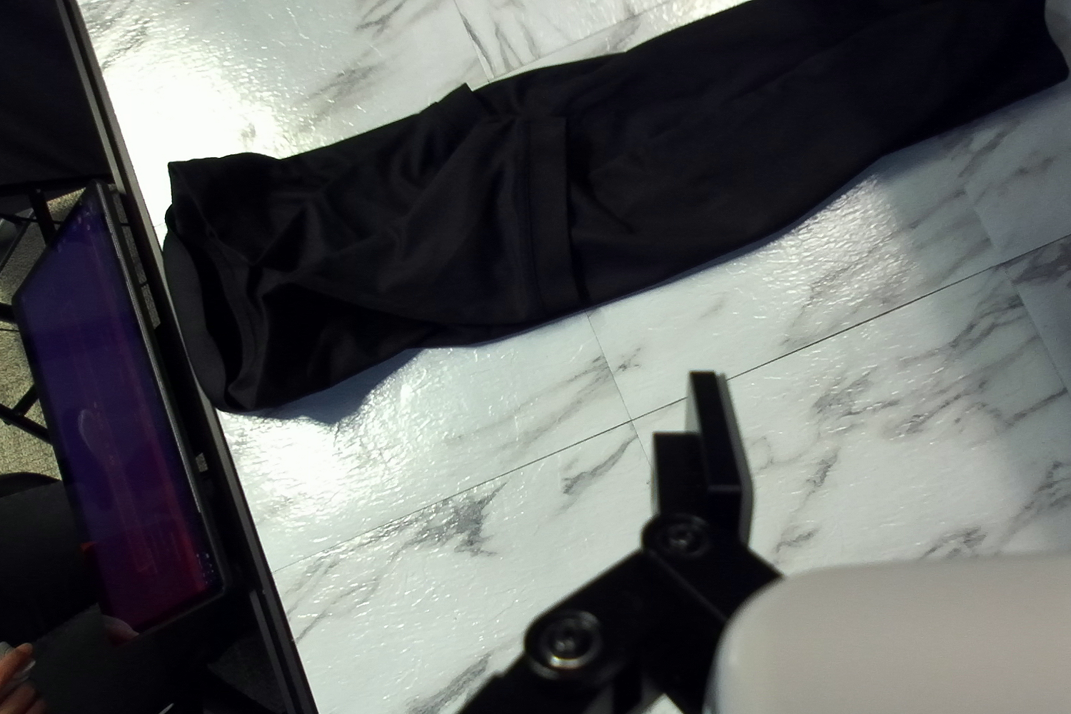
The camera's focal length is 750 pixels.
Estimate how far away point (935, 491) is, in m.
0.56
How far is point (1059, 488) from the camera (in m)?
0.55
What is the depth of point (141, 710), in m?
0.86
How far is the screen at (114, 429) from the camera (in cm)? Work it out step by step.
Actual size ≈ 35.5 cm
Endpoints: (59, 232), (168, 619)
Size in pixels = √((168 - 59)² + (619 - 232)²) = 402 px
Distance from the camera = focal length × actual size / size in pixels = 750 × 35.5 / 402 = 66.2 cm
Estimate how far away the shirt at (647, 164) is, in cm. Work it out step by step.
Actual size ≈ 69.4 cm
Endpoints: (190, 294), (1059, 49)
Size in pixels = √((1059 - 190)² + (294 - 49)²) = 903 px
Distance from the camera = focal length × actual size / size in pixels = 750 × 69.4 / 903 = 57.6 cm
